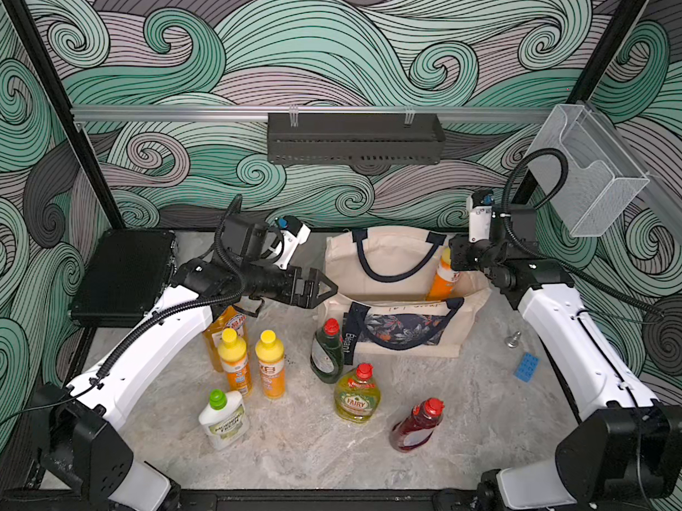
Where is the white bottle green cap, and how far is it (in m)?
(225, 421), 0.747 m
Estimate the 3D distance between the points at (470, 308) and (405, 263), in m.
0.182
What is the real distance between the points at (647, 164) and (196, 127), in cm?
97.4
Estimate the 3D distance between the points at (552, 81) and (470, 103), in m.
0.180
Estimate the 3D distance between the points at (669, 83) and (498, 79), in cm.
30.5
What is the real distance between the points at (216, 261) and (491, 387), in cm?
70.8
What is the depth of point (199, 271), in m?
0.554
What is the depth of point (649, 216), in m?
0.773
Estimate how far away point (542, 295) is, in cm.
53.7
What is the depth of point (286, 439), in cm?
84.3
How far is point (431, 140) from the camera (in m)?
0.965
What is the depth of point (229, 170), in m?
1.124
